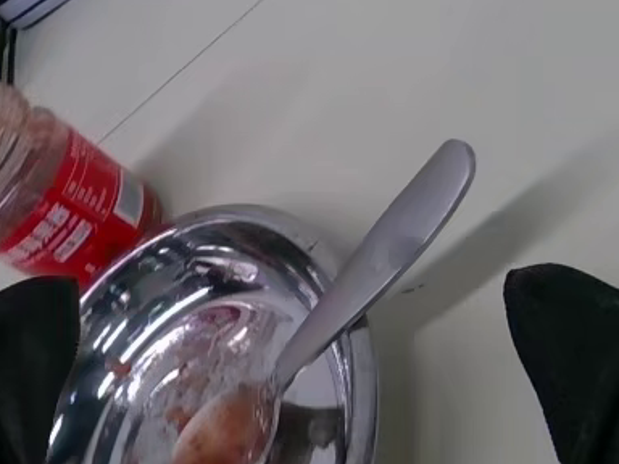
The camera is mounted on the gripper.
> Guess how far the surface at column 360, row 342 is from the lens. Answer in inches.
5.8
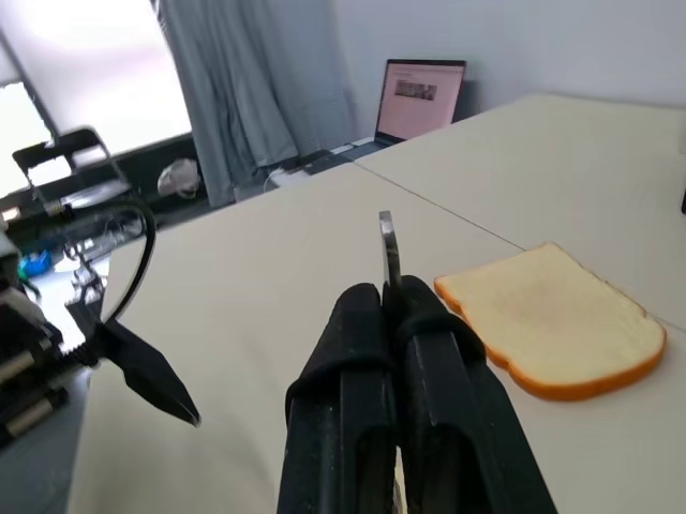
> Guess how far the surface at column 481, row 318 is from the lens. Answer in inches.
11.7
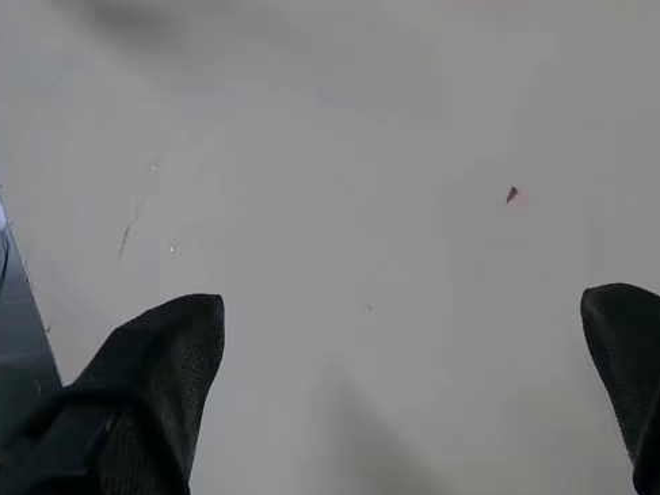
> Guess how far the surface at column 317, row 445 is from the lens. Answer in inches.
6.3
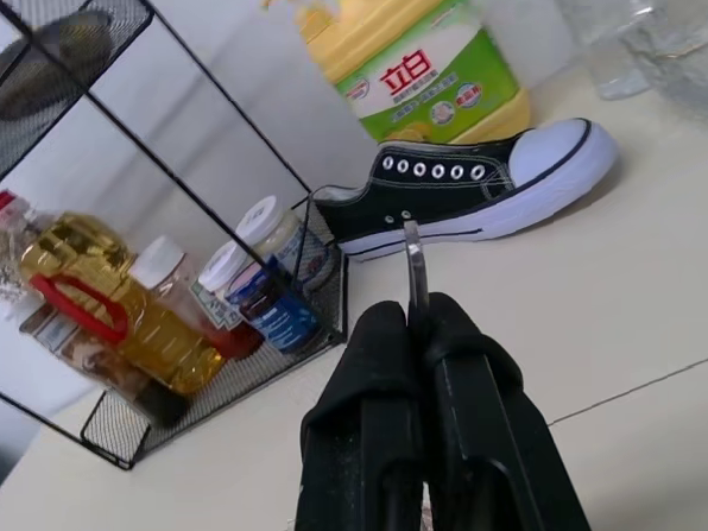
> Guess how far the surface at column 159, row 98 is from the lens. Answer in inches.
19.8
